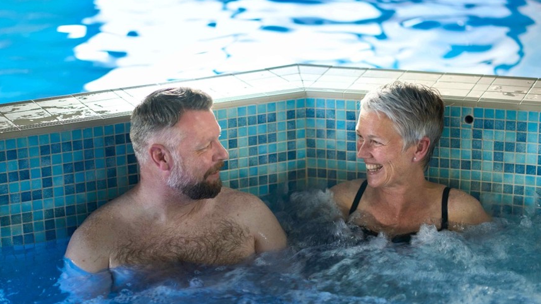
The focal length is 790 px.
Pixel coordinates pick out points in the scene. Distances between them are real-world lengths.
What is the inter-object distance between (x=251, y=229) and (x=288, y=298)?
1.39 ft

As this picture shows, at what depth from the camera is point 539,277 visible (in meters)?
3.49

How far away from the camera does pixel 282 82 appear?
174 inches

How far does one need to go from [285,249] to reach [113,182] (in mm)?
890

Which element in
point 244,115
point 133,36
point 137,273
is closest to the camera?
point 137,273

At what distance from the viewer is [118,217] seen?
3.46 m

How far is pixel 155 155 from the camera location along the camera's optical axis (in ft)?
11.1

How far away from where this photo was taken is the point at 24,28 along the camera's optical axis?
786 centimetres

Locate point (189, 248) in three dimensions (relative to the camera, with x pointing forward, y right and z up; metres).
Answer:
(3.55, -0.36, -0.43)

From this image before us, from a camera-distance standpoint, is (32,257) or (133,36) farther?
(133,36)

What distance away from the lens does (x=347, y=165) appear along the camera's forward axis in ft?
14.0

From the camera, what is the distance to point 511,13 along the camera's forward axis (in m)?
8.05

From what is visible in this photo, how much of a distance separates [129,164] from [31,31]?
4442 millimetres

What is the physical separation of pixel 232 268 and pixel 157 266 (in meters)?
0.33

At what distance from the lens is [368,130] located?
3.63 m

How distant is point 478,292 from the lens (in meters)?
3.35

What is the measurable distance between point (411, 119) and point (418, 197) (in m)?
0.46

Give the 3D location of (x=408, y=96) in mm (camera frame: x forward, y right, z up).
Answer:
(3576, 620, 248)

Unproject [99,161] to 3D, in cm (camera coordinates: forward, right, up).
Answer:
(377, -81, -4)

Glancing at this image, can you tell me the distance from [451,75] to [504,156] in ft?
2.20

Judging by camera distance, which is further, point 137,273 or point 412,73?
point 412,73

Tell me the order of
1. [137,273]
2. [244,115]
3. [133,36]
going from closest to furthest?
1. [137,273]
2. [244,115]
3. [133,36]

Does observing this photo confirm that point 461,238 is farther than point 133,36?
No
